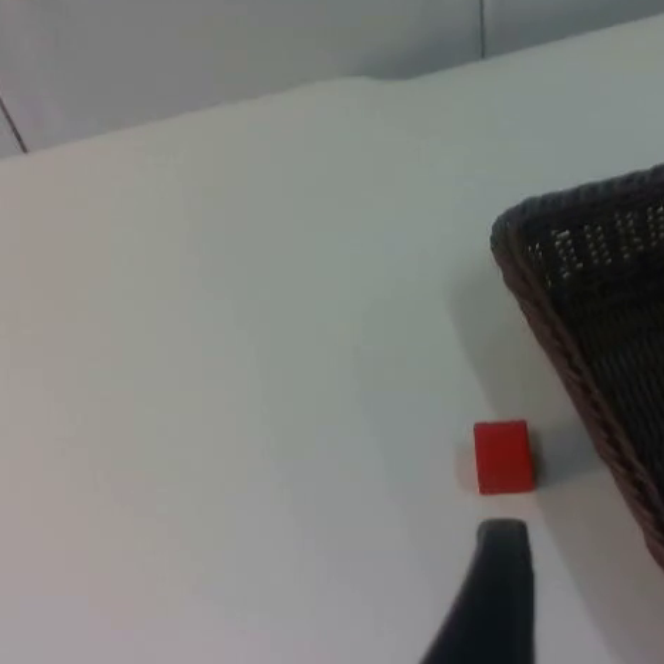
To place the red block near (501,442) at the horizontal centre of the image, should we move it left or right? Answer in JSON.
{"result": "left"}

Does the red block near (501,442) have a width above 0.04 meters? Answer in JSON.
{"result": false}

